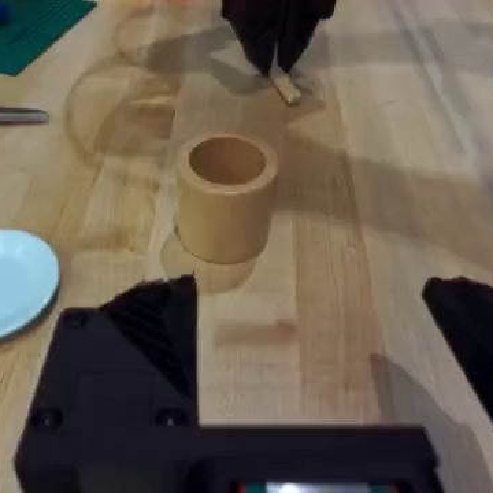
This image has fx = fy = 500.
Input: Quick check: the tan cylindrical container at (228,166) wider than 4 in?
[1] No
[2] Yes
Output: [1]
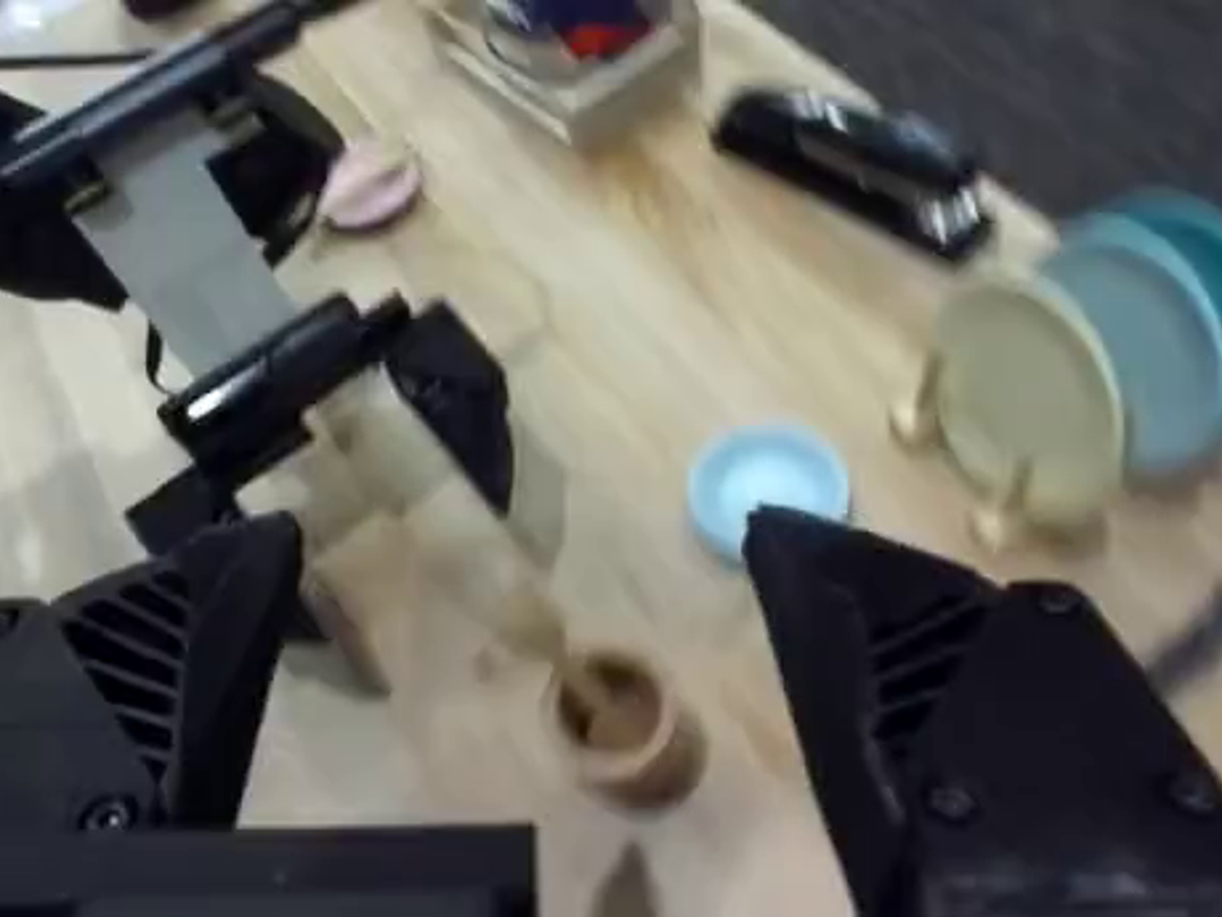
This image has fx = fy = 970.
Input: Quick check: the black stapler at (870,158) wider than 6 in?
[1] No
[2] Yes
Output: [1]
